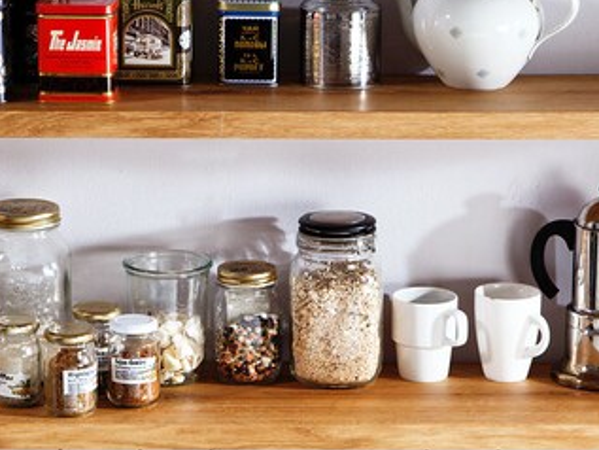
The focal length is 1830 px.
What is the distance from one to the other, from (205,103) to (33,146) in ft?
0.92

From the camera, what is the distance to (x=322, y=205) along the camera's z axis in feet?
6.67

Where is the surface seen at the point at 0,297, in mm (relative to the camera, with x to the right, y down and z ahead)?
(-323, 78, 1969)

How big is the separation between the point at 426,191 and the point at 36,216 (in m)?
0.44

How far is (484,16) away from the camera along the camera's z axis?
185cm

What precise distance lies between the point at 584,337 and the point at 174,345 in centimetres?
44

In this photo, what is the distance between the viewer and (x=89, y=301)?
6.69 ft

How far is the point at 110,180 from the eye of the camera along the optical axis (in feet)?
6.65

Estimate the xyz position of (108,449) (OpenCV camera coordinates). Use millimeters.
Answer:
(-193, 226, 1840)

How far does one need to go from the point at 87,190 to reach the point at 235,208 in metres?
0.16

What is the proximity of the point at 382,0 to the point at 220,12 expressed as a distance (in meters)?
0.19

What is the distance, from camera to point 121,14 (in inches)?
74.0

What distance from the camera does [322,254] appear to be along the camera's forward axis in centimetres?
194

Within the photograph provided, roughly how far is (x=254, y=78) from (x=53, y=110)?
23cm

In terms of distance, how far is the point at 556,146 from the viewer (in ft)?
6.67

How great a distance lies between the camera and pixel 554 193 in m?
2.04

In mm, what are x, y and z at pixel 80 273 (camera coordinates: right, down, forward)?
(-246, 54, 2049)

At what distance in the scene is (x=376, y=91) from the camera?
191cm
